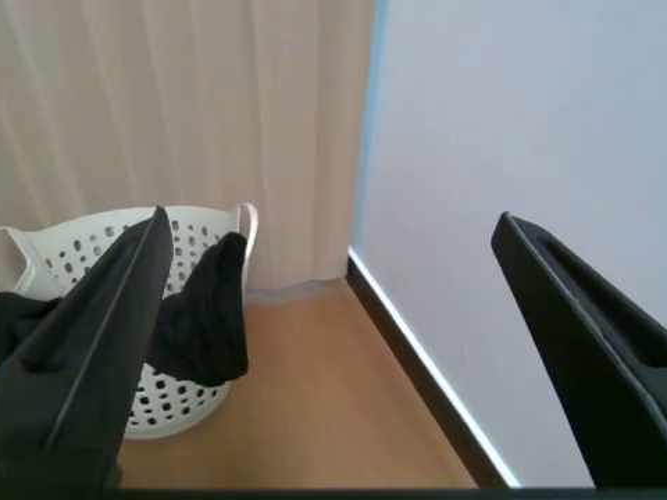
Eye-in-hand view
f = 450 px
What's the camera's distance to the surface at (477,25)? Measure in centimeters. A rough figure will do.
approx. 64 centimeters
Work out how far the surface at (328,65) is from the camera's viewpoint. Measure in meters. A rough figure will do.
approx. 0.87 meters
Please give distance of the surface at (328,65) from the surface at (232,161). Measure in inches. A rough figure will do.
approx. 10 inches
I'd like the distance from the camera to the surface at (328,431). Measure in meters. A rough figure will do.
approx. 0.91 meters
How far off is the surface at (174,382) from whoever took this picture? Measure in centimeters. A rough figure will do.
approx. 75 centimeters
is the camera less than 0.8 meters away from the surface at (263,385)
no
